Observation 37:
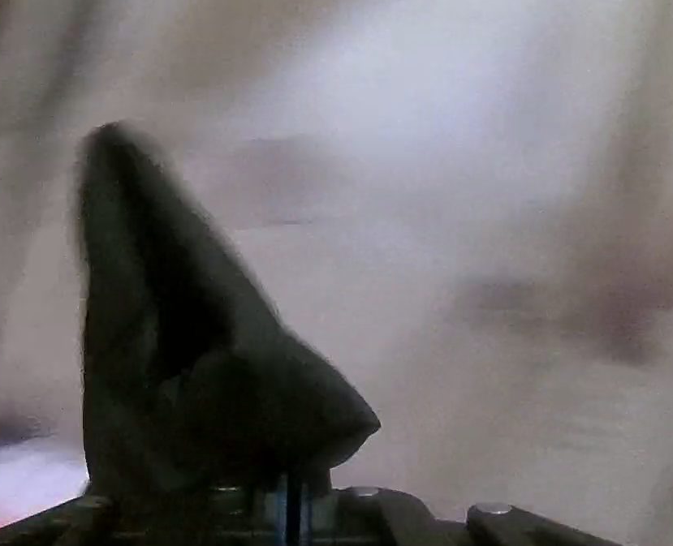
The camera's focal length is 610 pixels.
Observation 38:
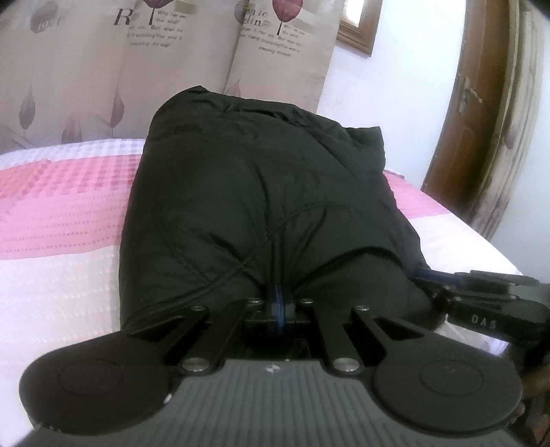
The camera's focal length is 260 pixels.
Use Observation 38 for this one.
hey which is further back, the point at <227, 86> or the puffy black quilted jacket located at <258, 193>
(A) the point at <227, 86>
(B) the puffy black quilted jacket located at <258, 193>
A
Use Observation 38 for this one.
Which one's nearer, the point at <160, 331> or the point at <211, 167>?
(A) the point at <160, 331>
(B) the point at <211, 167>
A
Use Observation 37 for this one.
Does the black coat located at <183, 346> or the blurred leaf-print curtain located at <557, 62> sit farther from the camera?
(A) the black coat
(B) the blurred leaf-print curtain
B
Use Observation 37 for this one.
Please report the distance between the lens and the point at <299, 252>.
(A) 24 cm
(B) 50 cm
B
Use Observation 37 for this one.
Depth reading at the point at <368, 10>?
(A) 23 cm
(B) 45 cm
B
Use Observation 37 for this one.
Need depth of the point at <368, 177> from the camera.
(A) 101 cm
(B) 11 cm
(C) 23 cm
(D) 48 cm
D
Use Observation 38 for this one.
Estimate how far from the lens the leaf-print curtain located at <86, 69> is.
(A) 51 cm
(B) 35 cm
B
